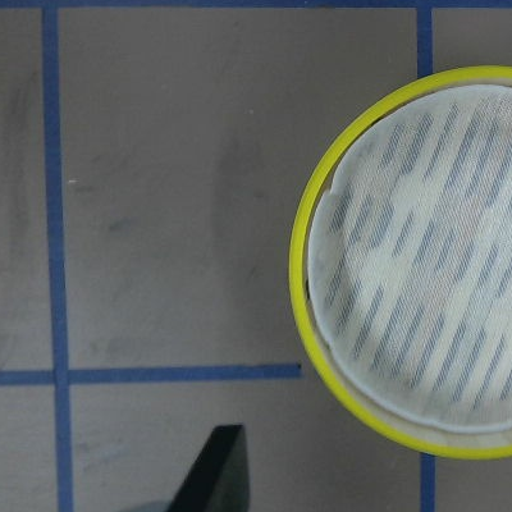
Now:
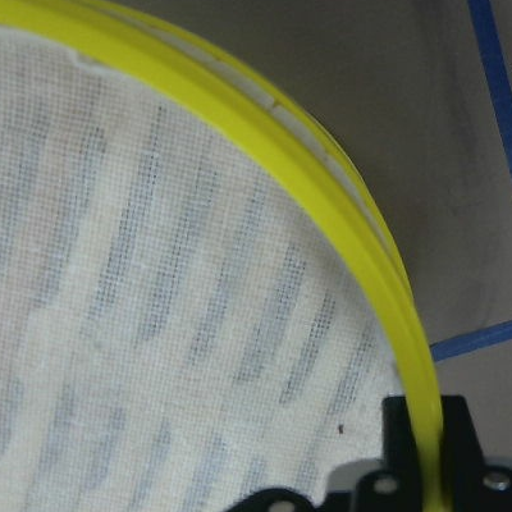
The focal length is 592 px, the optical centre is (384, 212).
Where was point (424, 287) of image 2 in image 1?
out of view
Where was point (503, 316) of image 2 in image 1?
[19, 364]
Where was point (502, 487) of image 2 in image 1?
on the gripper
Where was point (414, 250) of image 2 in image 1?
out of view
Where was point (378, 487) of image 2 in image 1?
on the gripper
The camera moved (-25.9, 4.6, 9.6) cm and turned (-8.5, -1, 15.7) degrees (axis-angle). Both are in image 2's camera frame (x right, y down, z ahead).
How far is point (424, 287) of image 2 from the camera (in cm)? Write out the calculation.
Match in image 1: out of view, so can't triangulate
Depth: about 29.4 cm
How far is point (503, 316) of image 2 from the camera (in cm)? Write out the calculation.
Match in image 1: (19, 364)
Lens distortion: small
Corrected for the turn = (19, 364) rotated by (8.5, 1, -15.7) degrees = (87, 360)
Disparity in x = 87 - 503 = -416 px
Pixels from centre = 87 - 384 = -297 px
Depth = (focal length * move right - pixels from centre * move ahead) / disparity = (592 * (-25.9) - (-297) * 9.6) / (-416) = (-15332.8 - (-2851.2)) / (-416) = -12481.6 / (-416) = 30.0 cm
